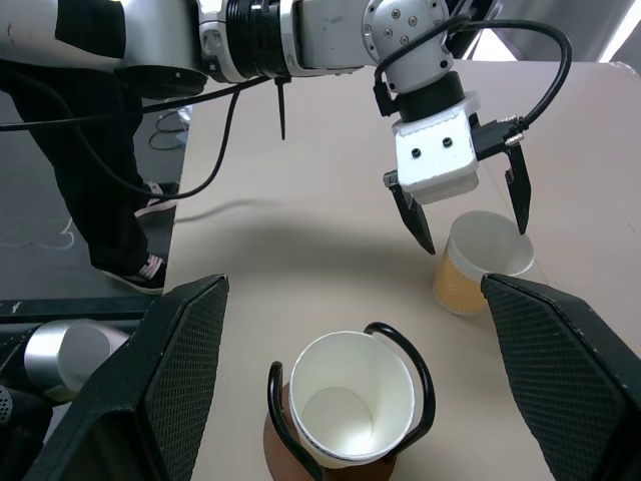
camera depth of the spot at x=265, y=191:
19 inches
range to the spot at x=304, y=251:
17 inches
larger camera distance the spot at x=547, y=374 or the spot at x=123, y=295:
the spot at x=123, y=295
